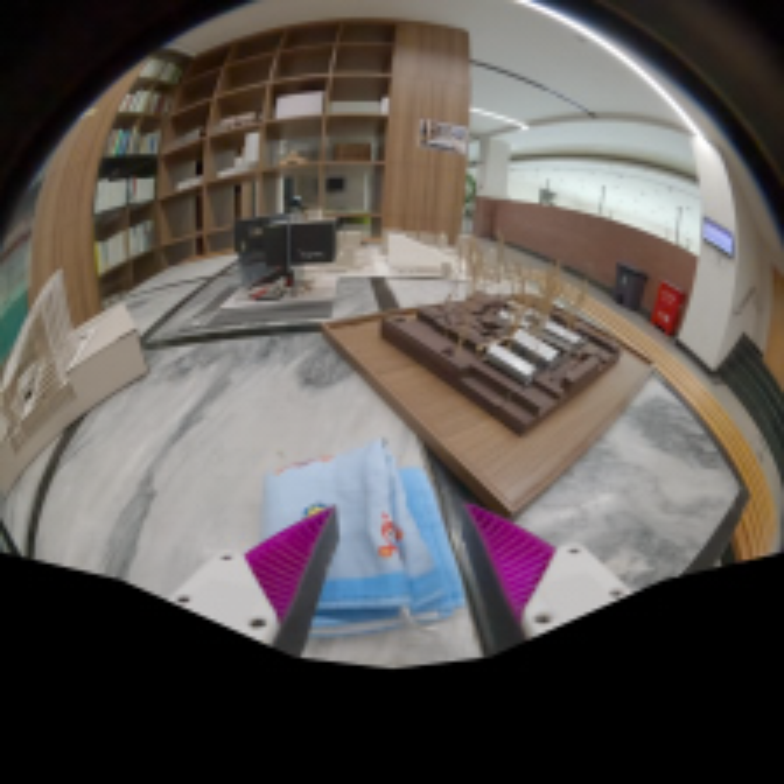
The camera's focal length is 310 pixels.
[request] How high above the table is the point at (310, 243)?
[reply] 14.1 centimetres
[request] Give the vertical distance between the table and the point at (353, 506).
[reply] 4.9 centimetres
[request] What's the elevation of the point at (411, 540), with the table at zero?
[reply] 3.6 centimetres
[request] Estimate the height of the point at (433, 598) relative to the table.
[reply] 2.6 centimetres
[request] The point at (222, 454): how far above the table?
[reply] 0.0 centimetres
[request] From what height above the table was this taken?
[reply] 23.2 centimetres
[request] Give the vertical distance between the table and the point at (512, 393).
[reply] 3.0 centimetres
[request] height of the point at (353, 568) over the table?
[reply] 4.4 centimetres
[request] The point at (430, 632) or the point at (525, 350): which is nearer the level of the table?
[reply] The point at (430, 632)
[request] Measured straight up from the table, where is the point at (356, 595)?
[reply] 4.5 centimetres
